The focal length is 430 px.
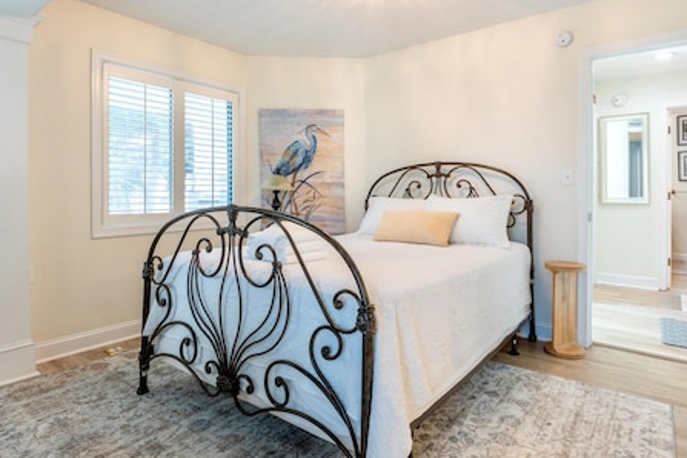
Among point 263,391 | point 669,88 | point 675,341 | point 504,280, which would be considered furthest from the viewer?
point 669,88

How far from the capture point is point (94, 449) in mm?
1917

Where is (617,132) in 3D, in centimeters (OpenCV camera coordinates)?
(340, -120, 526)

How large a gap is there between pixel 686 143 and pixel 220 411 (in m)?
6.44

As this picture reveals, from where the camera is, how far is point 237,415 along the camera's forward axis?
2.19 m

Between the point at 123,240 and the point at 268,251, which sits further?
the point at 123,240

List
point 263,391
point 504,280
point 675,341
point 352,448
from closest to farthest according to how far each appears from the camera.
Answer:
point 352,448 → point 263,391 → point 504,280 → point 675,341

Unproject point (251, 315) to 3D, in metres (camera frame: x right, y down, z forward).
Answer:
(-0.40, 0.38, 1.90)

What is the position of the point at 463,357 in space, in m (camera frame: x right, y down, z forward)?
(0.58, 0.62, 2.09)

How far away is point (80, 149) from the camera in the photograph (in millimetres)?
3082

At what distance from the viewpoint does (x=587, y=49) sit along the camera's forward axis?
3057 mm

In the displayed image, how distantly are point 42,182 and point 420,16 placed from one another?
2960 mm

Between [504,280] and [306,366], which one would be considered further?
[504,280]

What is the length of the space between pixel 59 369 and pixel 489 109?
3.64 metres

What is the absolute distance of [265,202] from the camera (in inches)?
169

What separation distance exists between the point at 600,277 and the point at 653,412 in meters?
3.50

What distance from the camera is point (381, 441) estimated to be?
4.75ft

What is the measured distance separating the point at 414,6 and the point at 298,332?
2594mm

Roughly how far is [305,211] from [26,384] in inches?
99.9

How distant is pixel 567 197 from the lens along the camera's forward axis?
3208mm

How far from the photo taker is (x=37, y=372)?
2726 millimetres

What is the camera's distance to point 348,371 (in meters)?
1.54
